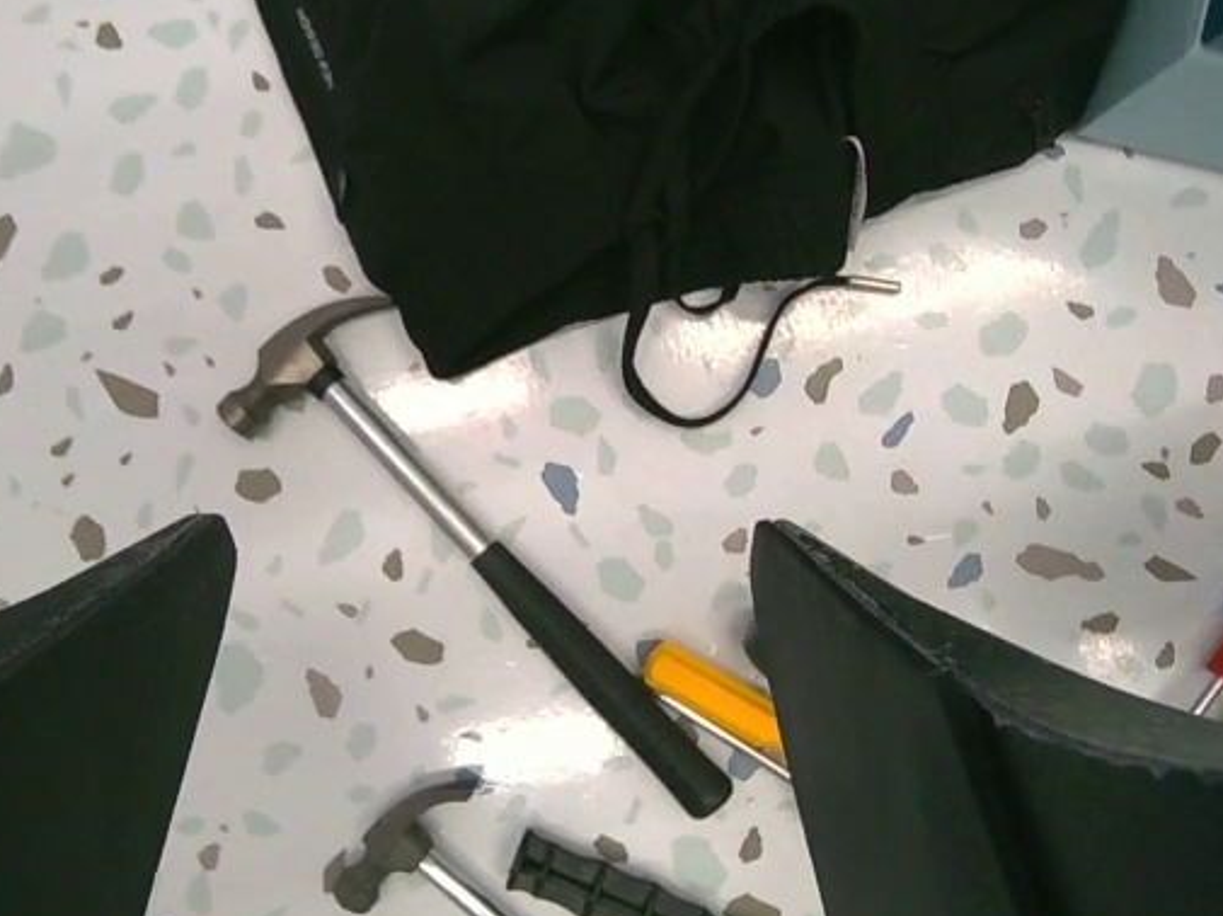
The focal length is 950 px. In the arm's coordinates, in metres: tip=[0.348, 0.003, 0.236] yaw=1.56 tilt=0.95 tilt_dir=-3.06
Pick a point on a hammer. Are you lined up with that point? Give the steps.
Hammer: at (296, 367)
Where the gripper would land if lowered straight down: (584, 495)
Gap right in the picture ≈ -0.111 m
Gap up in the picture ≈ 0.049 m
Picture right, in the arm's axes = (cos(yaw), sin(yaw)) = (cos(1.56), sin(1.56)) = (0.011, 1.000)
Picture up, in the arm's axes = (-sin(yaw), cos(yaw)) = (-1.000, 0.011)
Move = gap right · picture right + gap up · picture up = -0.111 · (0.011, 1.000) + 0.049 · (-1.000, 0.011) = (-0.050, -0.110) m
New position = tip + move = (0.348, 0.003) + (-0.050, -0.110) = (0.298, -0.107) m
Distance to move = √((-0.050)² + (-0.110)²) = 0.121 m
Lined up (within 0.02 m)? 0.121 ≥ 0.02, so no
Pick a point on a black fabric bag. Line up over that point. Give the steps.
Black fabric bag: at (604, 35)
Where the gripper would land if lowered straight down: (584, 495)
Gap right in the picture ≈ 0.010 m
Gap up in the picture ≈ 0.166 m
Picture right, in the arm's axes = (cos(yaw), sin(yaw)) = (cos(1.56), sin(1.56)) = (0.011, 1.000)
Picture up, in the arm's axes = (-sin(yaw), cos(yaw)) = (-1.000, 0.011)
Move = gap right · picture right + gap up · picture up = 0.010 · (0.011, 1.000) + 0.166 · (-1.000, 0.011) = (-0.166, 0.012) m
New position = tip + move = (0.348, 0.003) + (-0.166, 0.012) = (0.182, 0.015) m
Distance to move = √((-0.166)² + 0.012²) = 0.166 m
Lined up before the move (within 0.02 m)? 0.166 ≥ 0.02, so no
